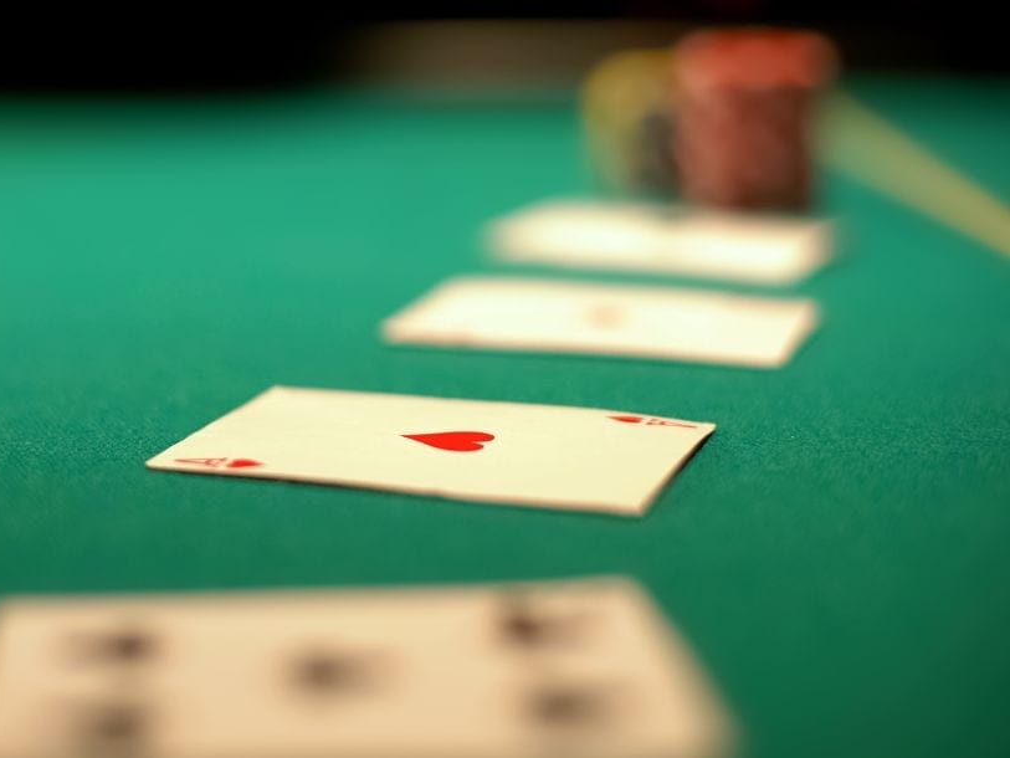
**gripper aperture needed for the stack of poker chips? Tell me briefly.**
Looks like 0.060m.

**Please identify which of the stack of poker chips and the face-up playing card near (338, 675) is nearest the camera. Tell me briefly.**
The face-up playing card.

